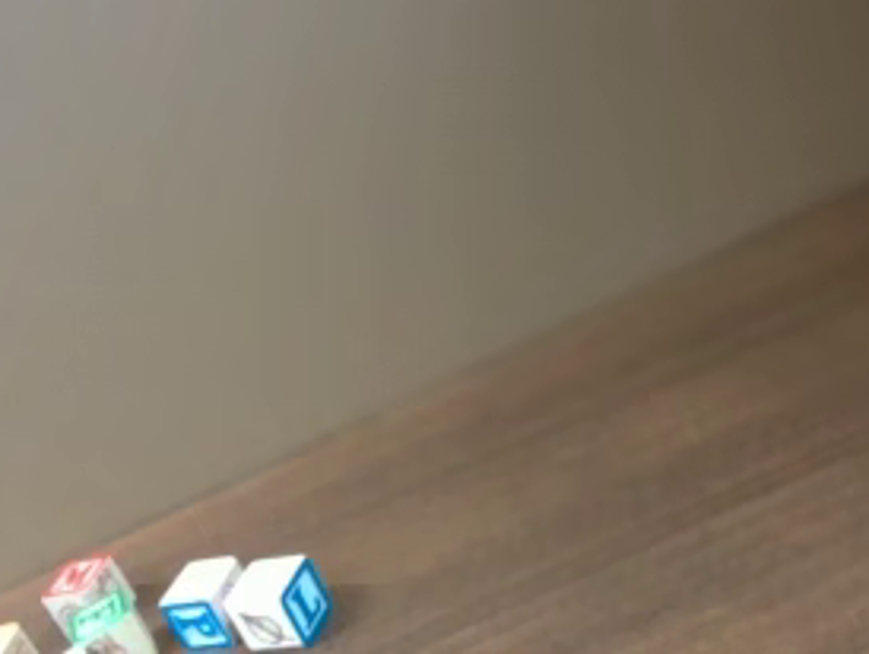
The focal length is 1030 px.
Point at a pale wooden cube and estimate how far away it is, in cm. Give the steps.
Position in the image: (280, 604)
Endpoints: (226, 611), (327, 596)
Size in pixels = √((327 − 226)² + (611 − 596)²) = 102 px
Actual size ≈ 4.5 cm
Distance = focal length × actual size ÷ size in pixels = 1030 × 4.5 ÷ 102 = 45.4 cm
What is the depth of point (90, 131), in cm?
56.3
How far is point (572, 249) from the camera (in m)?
0.647
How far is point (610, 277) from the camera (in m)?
0.658
